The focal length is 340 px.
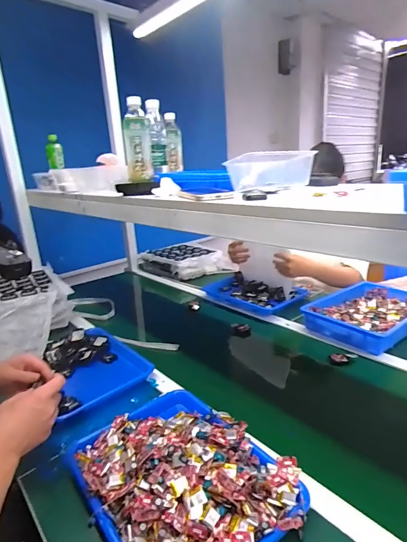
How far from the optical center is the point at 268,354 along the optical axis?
1223 mm

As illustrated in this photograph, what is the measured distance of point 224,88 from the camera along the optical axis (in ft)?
7.606

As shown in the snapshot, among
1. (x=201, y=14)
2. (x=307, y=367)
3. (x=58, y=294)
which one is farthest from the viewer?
(x=201, y=14)

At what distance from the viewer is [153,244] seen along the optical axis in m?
1.648

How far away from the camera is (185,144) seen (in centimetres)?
200.8

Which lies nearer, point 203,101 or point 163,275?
point 163,275

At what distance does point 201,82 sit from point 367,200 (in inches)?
71.33

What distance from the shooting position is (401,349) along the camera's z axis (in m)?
0.997

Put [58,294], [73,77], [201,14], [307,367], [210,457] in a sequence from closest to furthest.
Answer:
1. [210,457]
2. [58,294]
3. [73,77]
4. [307,367]
5. [201,14]

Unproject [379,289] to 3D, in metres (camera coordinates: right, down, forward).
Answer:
(0.564, 0.060, 1.095)

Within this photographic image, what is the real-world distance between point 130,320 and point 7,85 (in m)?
1.055

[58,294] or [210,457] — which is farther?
[58,294]

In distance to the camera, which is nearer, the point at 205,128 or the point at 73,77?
the point at 73,77

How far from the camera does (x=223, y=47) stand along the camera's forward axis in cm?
222.5

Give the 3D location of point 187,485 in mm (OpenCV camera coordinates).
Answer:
(-21, 286, 455)

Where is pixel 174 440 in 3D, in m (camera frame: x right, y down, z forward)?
(-0.042, 0.249, 0.501)

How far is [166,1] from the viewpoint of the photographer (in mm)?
1354

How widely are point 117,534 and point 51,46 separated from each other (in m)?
1.432

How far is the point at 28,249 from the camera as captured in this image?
1.301m

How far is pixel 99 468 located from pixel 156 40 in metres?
1.711

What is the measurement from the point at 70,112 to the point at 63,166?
20.6cm

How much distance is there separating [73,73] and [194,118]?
2.739 feet

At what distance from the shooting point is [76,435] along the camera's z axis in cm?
65.1
